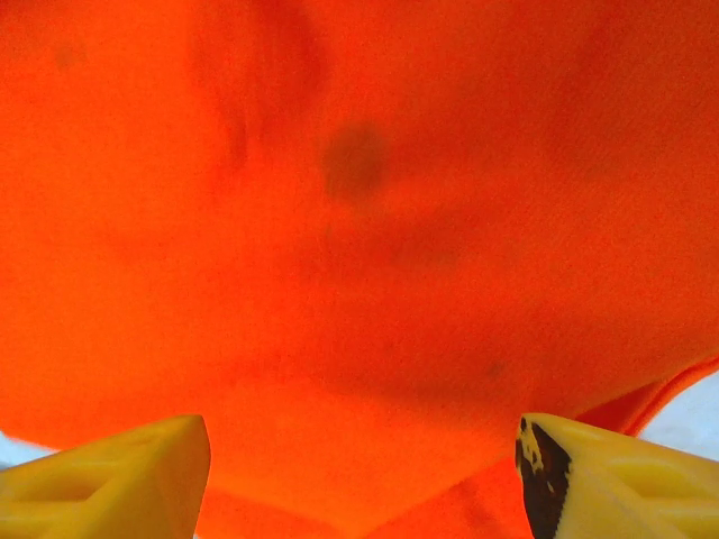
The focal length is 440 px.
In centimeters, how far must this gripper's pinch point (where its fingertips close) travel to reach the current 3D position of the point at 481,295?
6.5

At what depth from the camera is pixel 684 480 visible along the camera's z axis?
0.066 meters

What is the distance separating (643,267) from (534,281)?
1.20 inches

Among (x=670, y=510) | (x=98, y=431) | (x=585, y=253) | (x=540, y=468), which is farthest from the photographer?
(x=98, y=431)

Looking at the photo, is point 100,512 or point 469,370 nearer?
point 100,512

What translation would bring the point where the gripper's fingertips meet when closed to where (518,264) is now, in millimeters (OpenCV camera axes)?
(49, -37, 42)

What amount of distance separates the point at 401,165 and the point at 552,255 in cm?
5.3

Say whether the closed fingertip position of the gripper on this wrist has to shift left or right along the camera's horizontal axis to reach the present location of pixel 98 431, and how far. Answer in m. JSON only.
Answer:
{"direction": "left", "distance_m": 0.098}

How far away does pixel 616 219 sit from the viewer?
0.424ft

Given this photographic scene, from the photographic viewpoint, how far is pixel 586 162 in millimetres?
128

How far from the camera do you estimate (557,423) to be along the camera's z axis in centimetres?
8.2

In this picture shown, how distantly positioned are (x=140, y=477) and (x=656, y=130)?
0.149 m

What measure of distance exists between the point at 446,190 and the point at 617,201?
0.050 m

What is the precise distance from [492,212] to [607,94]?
1.75 inches

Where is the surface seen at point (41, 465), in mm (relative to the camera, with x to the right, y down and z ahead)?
(-50, 31, 70)

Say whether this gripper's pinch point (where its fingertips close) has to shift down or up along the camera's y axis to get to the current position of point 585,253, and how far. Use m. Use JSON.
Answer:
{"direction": "up", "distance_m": 0.040}

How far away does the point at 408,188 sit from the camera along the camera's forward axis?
0.440ft

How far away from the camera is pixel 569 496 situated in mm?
72

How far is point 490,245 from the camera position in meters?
0.136

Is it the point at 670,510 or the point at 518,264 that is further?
the point at 518,264

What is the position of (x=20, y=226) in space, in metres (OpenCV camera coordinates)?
(-0.117, -0.016, 0.153)

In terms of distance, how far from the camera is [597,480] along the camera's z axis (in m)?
0.064

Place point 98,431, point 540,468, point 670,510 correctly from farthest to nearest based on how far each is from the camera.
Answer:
1. point 98,431
2. point 540,468
3. point 670,510

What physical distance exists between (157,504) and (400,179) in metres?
0.102

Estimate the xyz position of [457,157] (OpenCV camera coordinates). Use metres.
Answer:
(0.031, -0.034, 0.131)

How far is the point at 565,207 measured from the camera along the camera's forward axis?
131 mm
